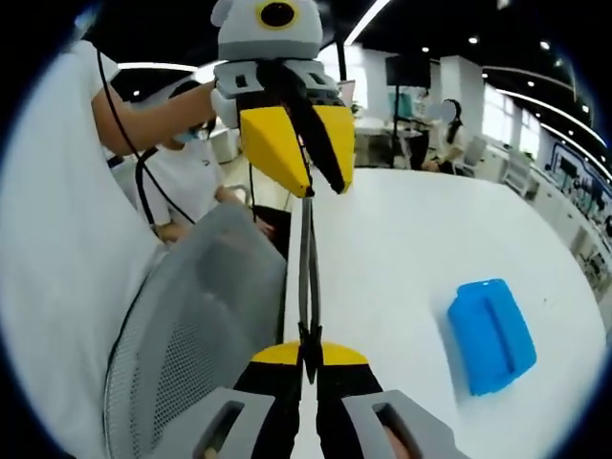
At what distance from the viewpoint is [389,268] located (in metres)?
0.34

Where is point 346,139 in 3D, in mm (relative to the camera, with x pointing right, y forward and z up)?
(16, 75, 45)

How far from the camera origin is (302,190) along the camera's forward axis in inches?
2.85

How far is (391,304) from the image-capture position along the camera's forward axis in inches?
11.06

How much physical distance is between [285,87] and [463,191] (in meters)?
0.77

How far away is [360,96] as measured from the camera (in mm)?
3373

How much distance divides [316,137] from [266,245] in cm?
27.0

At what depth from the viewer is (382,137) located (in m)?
2.20

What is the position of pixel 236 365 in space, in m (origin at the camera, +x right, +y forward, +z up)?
(-0.089, 0.210, -0.150)

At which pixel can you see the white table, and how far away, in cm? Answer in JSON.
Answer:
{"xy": [402, 239], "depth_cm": 39.3}

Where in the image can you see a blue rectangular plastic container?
(492,335)

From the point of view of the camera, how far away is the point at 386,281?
31.6 centimetres

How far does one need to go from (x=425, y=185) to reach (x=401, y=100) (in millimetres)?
1376

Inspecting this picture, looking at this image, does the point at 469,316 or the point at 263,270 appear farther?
the point at 263,270

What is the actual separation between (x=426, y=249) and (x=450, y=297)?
124 mm

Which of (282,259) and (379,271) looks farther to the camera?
(282,259)

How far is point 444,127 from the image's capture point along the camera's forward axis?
149.0 cm

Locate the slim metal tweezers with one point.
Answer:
(306, 277)

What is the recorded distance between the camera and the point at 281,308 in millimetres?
311

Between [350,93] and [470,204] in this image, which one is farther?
[350,93]
